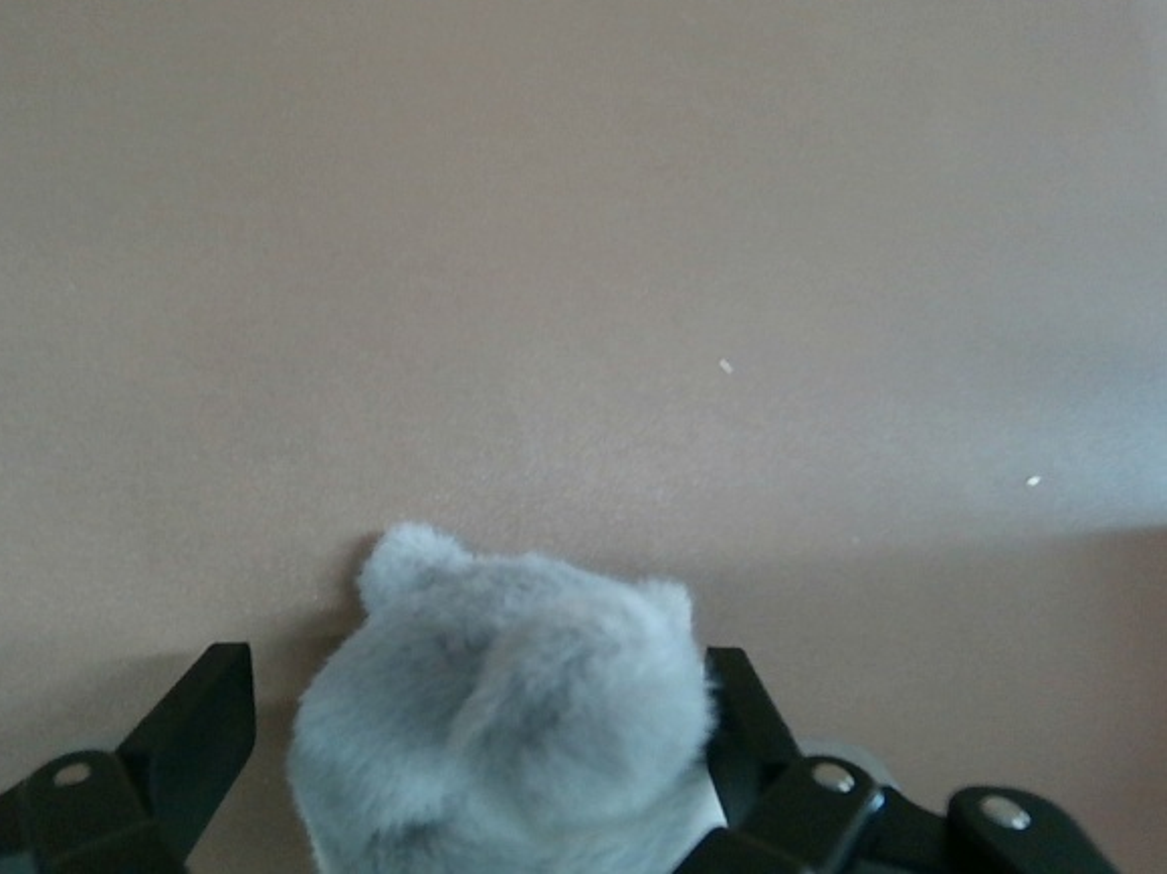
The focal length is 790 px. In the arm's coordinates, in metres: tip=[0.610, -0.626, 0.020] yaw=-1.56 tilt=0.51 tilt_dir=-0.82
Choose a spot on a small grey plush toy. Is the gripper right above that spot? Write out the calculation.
Small grey plush toy: pixel (509, 721)
Where the gripper would land: (478, 694)
Gap right in the picture: about -0.012 m (measured parallel to the ground, though from here the point appears right of the landing spot)
Gap up in the picture: about 0.002 m
Picture right, in the arm's axes = (cos(yaw), sin(yaw)) = (cos(-1.56), sin(-1.56)) = (0.011, -1.000)
Picture up, in the arm's axes = (-sin(yaw), cos(yaw)) = (1.000, 0.011)
Move = gap right * picture right + gap up * picture up = -0.012 * (0.011, -1.000) + 0.002 * (1.000, 0.011) = (0.002, 0.012) m
Target = tip + move = (0.610, -0.626) + (0.002, 0.012) = (0.612, -0.614) m
Length of the move = sqrt(0.002^2 + 0.012^2) = 0.012 m
Lined up (within 0.02 m)? 0.012 < 0.02, so yes
